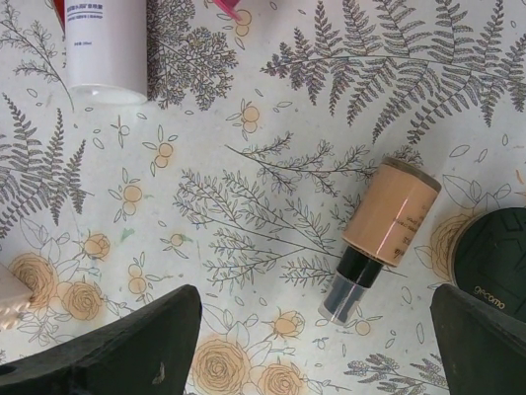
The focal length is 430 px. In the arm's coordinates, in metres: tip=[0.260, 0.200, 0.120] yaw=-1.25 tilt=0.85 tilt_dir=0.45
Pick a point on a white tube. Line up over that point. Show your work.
White tube: at (106, 22)
Where the gripper would land: (341, 269)
Error right in the image ≈ -0.129 m
Error up in the image ≈ 0.139 m
Image right, in the arm's axes = (cos(yaw), sin(yaw)) = (cos(-1.25), sin(-1.25)) = (0.315, -0.949)
Image up, in the arm's axes = (-sin(yaw), cos(yaw)) = (0.949, 0.315)
Move = error right * image right + error up * image up = -0.129 * (0.315, -0.949) + 0.139 * (0.949, 0.315) = (0.091, 0.166) m
New position = tip + move = (0.260, 0.200) + (0.091, 0.166) = (0.351, 0.366) m
Distance to move = sqrt(0.091^2 + 0.166^2) = 0.189 m
Already lined up (within 0.02 m)? 0.189 >= 0.02, so no
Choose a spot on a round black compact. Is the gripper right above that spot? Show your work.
Round black compact: at (512, 256)
Where the gripper would land: (341, 269)
Error right in the image ≈ 0.090 m
Error up in the image ≈ 0.008 m
Image right, in the arm's axes = (cos(yaw), sin(yaw)) = (cos(-1.25), sin(-1.25)) = (0.315, -0.949)
Image up, in the arm's axes = (-sin(yaw), cos(yaw)) = (0.949, 0.315)
Move = error right * image right + error up * image up = 0.090 * (0.315, -0.949) + 0.008 * (0.949, 0.315) = (0.036, -0.083) m
New position = tip + move = (0.260, 0.200) + (0.036, -0.083) = (0.296, 0.117) m
Distance to move = sqrt(0.036^2 + (-0.083)^2) = 0.090 m
Lined up (within 0.02 m)? 0.090 >= 0.02, so no
